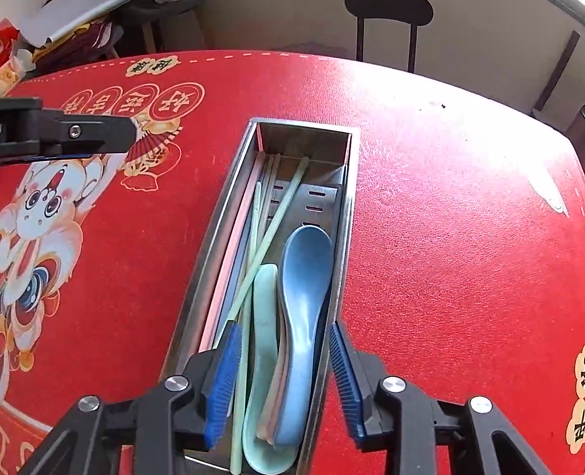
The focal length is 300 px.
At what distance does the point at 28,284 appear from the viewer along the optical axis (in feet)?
0.727

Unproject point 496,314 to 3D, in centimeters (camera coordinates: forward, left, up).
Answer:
(20.7, -17.5, -6.3)

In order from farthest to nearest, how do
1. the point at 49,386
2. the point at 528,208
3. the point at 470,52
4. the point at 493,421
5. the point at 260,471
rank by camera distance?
the point at 470,52 → the point at 528,208 → the point at 49,386 → the point at 260,471 → the point at 493,421

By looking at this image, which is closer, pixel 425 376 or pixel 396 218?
pixel 425 376

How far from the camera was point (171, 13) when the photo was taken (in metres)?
0.716

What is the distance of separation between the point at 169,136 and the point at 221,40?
3.317 feet

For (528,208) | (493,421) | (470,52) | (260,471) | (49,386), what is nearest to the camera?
(493,421)

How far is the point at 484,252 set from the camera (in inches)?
9.23

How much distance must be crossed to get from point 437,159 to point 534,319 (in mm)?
190

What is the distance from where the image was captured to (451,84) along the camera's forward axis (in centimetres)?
97.7

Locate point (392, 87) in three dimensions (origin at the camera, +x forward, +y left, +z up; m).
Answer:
(0.346, -0.132, 0.199)

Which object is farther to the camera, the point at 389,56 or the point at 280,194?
the point at 389,56

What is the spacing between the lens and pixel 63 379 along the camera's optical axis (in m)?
0.181

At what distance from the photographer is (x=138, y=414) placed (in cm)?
5.8

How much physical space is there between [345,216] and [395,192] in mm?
88

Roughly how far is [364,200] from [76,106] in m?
0.464

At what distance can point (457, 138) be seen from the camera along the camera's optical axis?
0.990 ft

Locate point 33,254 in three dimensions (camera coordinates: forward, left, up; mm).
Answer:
(238, 283, -15)

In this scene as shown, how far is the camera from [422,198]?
261mm

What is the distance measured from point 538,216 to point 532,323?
0.421ft

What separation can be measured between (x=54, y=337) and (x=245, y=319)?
187mm

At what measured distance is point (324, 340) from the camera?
16.7 cm
